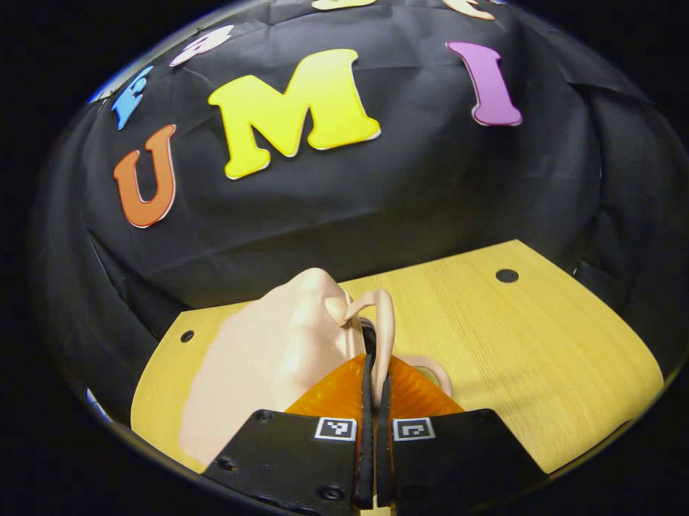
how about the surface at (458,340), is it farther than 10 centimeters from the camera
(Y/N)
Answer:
Y
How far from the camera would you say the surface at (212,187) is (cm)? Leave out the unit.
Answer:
44
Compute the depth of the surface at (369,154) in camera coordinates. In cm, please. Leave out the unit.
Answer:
40
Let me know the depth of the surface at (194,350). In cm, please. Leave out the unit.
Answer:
42
